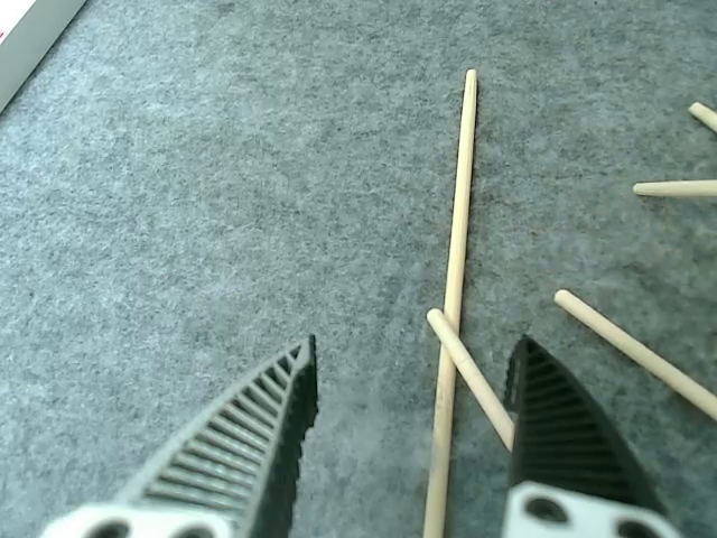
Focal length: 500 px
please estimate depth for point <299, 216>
approx. 0.205 metres
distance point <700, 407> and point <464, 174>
approx. 0.110 metres
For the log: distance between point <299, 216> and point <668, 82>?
approx. 0.160 metres
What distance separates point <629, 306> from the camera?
approx. 0.171 metres
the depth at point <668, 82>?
approx. 0.207 metres
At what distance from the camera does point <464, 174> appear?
approx. 0.199 metres
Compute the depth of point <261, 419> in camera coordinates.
approx. 0.098 metres
